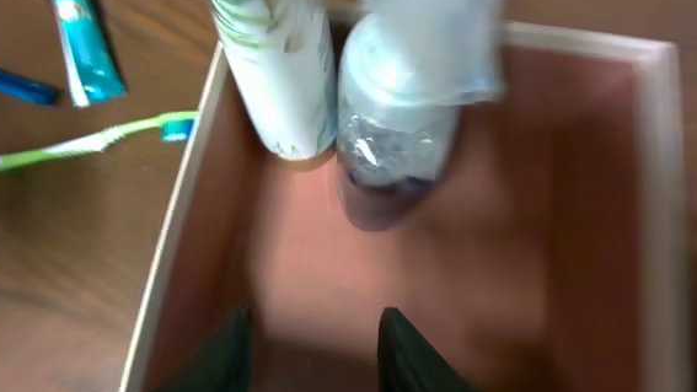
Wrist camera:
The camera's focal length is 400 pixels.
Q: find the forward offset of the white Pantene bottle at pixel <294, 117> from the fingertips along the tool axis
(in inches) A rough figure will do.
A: 4 inches
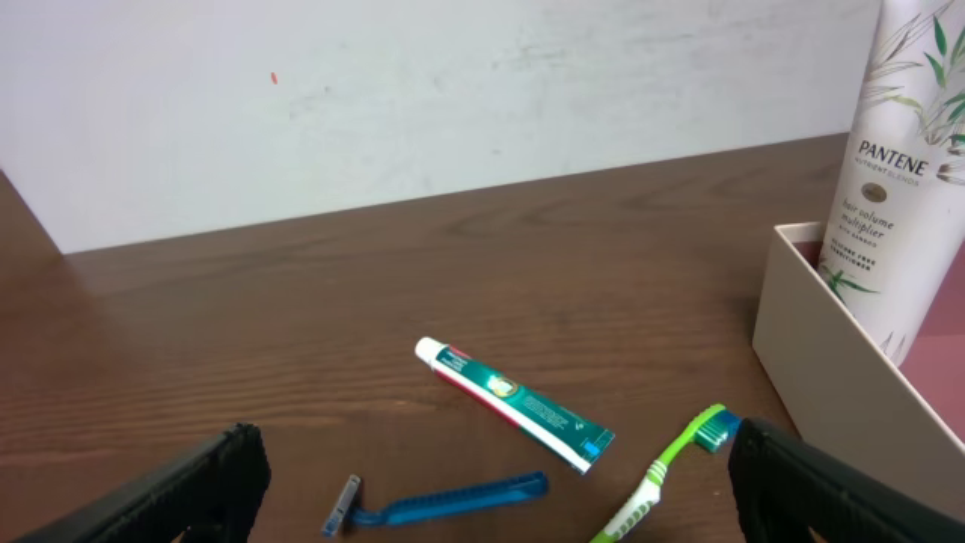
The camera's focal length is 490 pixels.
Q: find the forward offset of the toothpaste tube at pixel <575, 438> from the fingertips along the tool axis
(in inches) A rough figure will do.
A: 5 inches
